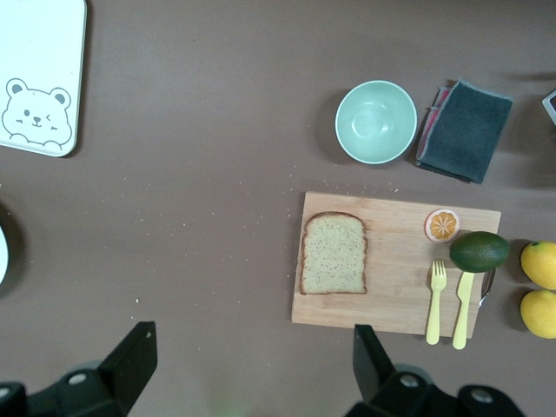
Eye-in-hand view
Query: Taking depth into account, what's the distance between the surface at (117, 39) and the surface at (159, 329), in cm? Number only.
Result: 50.7
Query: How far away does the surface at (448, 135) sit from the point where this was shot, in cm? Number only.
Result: 53.1
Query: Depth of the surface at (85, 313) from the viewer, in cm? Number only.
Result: 62.5
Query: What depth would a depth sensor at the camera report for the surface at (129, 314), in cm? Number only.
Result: 62.4
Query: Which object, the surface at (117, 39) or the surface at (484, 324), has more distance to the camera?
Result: surface at (484, 324)
